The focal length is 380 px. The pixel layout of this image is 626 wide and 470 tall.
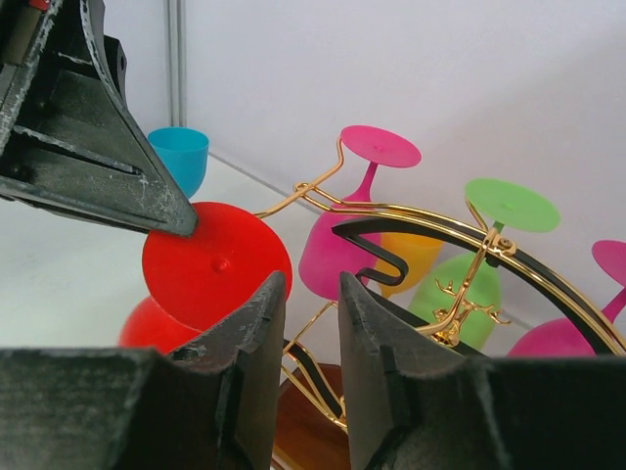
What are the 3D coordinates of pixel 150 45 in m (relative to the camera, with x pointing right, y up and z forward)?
(-0.350, 0.398, 0.797)

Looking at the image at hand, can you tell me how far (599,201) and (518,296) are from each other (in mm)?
193

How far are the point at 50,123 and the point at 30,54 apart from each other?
0.03m

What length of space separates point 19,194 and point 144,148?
52 mm

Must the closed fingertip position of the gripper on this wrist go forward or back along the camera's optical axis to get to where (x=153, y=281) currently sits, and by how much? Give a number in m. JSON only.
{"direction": "forward", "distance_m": 0.025}

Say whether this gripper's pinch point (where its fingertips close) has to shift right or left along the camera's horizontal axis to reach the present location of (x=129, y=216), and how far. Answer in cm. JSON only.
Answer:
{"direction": "left", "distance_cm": 8.2}

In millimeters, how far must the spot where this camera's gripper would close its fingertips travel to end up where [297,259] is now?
485

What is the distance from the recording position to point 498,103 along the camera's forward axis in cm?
52.3

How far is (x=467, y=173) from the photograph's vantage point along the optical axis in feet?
1.93

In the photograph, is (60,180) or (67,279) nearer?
(60,180)

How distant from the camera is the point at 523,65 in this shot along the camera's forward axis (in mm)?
487

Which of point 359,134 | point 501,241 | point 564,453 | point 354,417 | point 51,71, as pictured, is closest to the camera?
point 564,453

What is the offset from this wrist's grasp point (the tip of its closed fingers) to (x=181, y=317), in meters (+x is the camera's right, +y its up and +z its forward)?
(-0.059, -0.020, 0.022)

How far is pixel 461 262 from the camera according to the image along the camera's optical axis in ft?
1.12

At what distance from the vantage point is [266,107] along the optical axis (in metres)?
0.77

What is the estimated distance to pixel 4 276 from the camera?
1.627ft

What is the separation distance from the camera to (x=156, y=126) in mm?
906

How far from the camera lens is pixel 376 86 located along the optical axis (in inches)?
24.26

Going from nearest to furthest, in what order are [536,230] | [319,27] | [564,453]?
[564,453]
[536,230]
[319,27]

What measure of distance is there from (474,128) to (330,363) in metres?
0.39

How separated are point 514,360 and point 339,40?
67.1 centimetres

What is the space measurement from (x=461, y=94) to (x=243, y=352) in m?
0.57

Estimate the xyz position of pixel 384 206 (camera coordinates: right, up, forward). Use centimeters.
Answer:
(4.6, 1.9, 25.4)

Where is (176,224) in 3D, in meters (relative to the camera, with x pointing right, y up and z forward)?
(-0.065, 0.005, 0.177)

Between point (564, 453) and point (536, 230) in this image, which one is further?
point (536, 230)

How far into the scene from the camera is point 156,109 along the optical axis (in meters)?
0.89

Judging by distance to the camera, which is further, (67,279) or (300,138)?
(300,138)
